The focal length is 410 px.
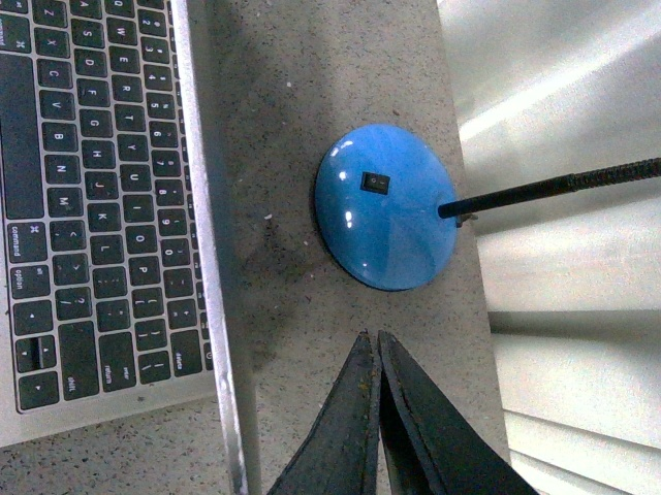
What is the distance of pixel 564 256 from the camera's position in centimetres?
31.9

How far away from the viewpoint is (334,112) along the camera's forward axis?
33.9cm

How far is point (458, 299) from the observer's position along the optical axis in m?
0.38

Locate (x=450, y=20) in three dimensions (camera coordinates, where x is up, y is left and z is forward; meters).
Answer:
(0.241, -0.123, 0.421)

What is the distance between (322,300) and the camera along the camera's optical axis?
30.9 centimetres

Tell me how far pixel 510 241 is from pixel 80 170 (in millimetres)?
341

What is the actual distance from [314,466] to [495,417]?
373mm

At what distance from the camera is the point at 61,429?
8.49 inches

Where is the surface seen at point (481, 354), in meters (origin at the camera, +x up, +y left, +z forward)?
(-0.095, -0.140, 0.381)

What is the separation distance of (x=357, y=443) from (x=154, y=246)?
0.22 meters

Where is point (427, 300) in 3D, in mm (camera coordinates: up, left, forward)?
(-42, -83, 358)

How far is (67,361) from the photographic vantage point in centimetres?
22.1

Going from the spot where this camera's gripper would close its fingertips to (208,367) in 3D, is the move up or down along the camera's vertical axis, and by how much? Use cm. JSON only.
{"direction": "down", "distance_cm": 5.0}

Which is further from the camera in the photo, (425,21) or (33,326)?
(425,21)

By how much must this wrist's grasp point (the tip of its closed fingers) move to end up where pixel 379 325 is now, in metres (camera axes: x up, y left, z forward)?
(-0.036, -0.031, 0.230)

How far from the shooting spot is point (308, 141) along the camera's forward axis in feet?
1.06

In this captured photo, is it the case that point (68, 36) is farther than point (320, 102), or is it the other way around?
point (320, 102)

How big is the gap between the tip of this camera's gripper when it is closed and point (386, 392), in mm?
16

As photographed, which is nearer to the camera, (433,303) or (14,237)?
(14,237)

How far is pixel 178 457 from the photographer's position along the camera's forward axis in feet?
0.81

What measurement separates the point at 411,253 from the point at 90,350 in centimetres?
23.0

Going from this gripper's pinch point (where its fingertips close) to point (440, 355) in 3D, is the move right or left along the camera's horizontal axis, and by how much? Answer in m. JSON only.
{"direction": "right", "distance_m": 0.087}

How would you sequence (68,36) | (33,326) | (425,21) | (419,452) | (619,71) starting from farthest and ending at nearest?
(425,21)
(619,71)
(68,36)
(33,326)
(419,452)

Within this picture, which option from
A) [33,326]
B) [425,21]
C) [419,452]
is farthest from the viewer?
[425,21]

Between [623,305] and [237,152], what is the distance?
299 mm

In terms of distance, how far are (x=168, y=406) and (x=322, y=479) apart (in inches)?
8.84

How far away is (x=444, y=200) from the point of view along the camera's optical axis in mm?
346
